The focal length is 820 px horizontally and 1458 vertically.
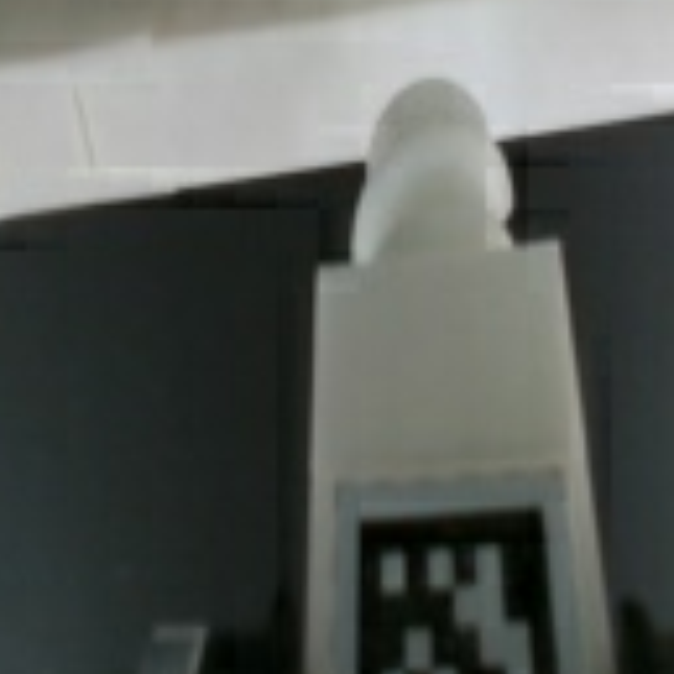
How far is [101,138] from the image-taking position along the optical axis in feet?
0.548

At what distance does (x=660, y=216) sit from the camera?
0.218 meters

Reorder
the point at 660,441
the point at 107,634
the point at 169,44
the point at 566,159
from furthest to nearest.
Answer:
1. the point at 107,634
2. the point at 660,441
3. the point at 566,159
4. the point at 169,44

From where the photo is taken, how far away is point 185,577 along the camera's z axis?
0.879 ft

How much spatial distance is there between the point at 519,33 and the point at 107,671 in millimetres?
192

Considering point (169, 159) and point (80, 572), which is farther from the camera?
point (80, 572)

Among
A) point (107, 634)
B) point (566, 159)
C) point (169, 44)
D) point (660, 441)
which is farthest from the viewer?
point (107, 634)

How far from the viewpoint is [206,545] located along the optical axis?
0.263m

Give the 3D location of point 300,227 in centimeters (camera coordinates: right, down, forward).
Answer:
(-1.0, -1.6, 21.6)

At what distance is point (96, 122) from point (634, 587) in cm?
19.7

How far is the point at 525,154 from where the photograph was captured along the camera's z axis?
0.209 m

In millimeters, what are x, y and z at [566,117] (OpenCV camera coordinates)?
(49, -26, 170)

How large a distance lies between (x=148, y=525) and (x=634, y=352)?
0.148 meters

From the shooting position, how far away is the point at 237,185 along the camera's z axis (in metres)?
0.211

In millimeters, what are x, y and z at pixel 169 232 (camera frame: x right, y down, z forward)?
(-43, -15, 215)

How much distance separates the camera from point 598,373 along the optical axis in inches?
9.41

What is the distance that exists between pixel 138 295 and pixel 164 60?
0.069 metres

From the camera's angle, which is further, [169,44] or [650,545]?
[650,545]

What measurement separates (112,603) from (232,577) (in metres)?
0.038

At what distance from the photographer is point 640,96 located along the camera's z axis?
0.168 metres

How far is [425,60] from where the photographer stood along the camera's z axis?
0.532ft
